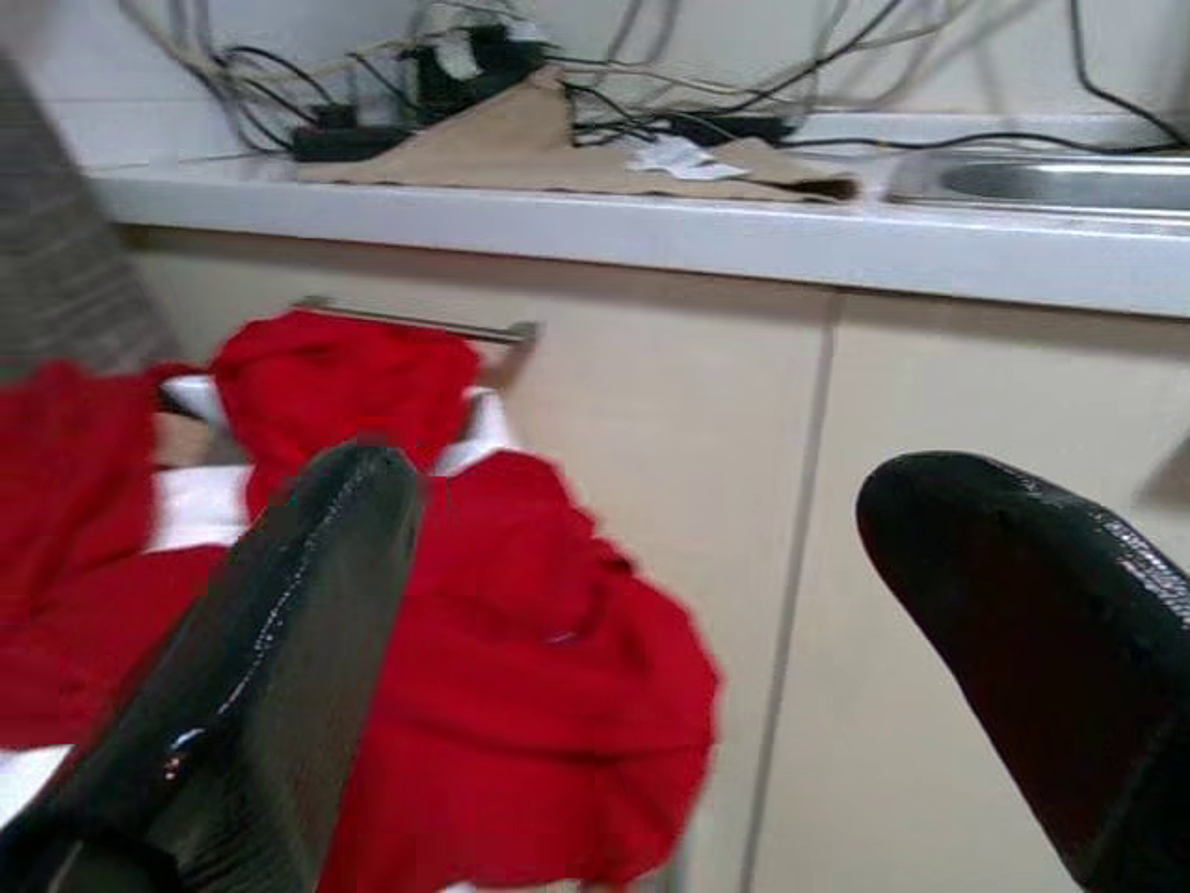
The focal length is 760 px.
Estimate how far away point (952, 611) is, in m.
0.086
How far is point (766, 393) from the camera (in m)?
0.443
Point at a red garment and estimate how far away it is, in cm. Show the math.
Position in the image: (307, 382)
Edge pixels: (231, 425), (477, 359)
Span in the image = sqrt((477 - 231)^2 + (425 - 359)^2) = 255 px
Real span ≈ 12.6 cm
Depth = focal length * real span / span in the image = 760 * 12.6 / 255 = 37.6 cm
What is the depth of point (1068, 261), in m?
0.347
